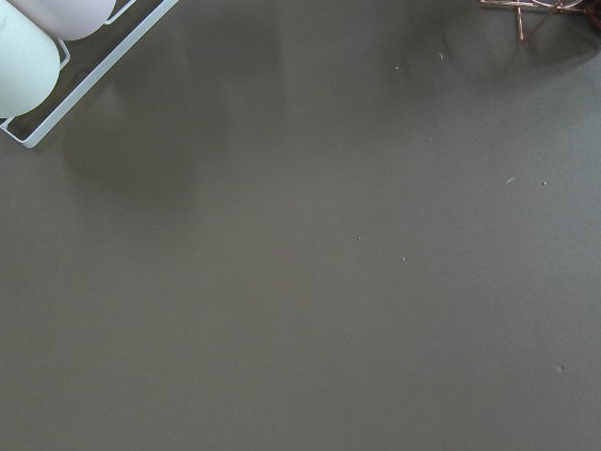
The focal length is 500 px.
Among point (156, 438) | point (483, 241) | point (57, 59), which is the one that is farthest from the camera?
point (483, 241)

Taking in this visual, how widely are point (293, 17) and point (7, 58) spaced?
0.256 metres

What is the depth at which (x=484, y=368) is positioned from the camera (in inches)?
16.36

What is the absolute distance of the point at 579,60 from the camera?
0.482 metres

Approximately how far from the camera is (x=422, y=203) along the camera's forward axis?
44.3cm

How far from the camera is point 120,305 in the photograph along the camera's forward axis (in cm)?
41.0

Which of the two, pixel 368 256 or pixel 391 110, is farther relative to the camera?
pixel 391 110

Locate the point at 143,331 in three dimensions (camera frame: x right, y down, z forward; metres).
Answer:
(-0.128, 0.086, 0.407)

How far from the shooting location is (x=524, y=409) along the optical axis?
41.0cm

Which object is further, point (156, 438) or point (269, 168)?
point (269, 168)

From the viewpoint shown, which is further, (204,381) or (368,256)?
(368,256)

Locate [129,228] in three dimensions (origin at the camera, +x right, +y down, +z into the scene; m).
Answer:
(-0.145, 0.003, 0.424)

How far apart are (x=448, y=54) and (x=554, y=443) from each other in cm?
35.8

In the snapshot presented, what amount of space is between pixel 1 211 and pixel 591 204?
521mm

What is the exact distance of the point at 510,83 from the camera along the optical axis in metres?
0.473

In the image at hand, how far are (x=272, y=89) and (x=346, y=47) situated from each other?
8.4cm

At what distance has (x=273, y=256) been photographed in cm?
42.6

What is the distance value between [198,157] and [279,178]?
0.243 ft

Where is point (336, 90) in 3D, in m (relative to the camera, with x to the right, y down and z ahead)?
(0.033, -0.127, 0.461)

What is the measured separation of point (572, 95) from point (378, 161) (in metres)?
0.207

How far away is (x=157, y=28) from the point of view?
46.5cm

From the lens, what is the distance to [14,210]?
42.2 cm

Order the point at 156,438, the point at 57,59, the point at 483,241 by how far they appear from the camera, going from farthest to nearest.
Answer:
the point at 483,241 > the point at 156,438 > the point at 57,59
